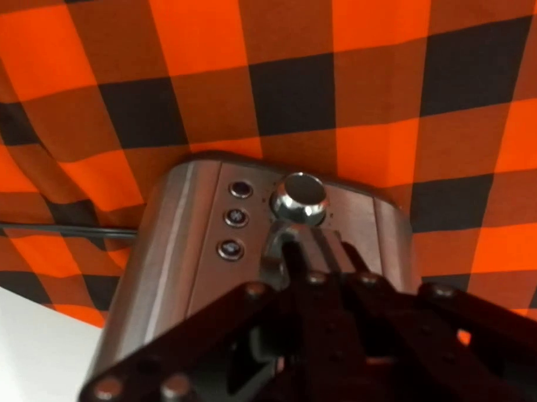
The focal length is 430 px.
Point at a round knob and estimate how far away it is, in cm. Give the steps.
Location: (300, 200)
Edges: (275, 193), (325, 202)
Span in pixels = sqrt((325 - 275)^2 + (202 - 193)^2) = 51 px
True span ≈ 2.2 cm
Depth = focal length * true span / span in pixels = 430 * 2.2 / 51 = 18.5 cm
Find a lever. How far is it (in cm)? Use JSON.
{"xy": [274, 248], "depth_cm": 17.8}
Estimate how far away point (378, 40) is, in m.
0.18
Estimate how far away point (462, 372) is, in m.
0.09
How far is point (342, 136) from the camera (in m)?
0.21
